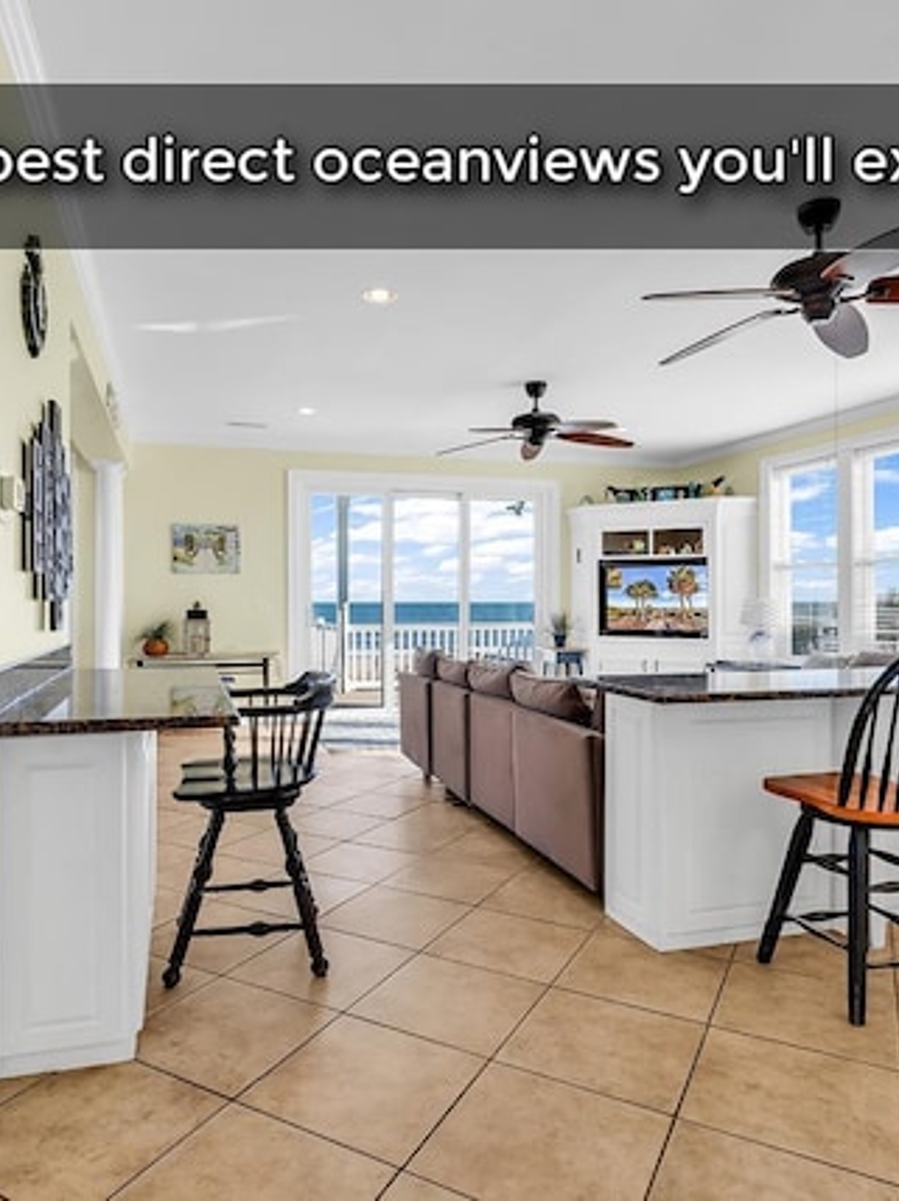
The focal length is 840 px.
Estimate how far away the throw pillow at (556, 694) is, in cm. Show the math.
Edges: (510, 685), (591, 708)
Actual span ~ 33.8 cm
Apparent span = sqrt((591 - 510)**2 + (708 - 685)**2) = 84 px
Distance = focal length * actual span / apparent span = 840 * 33.8 / 84 = 338.0 cm
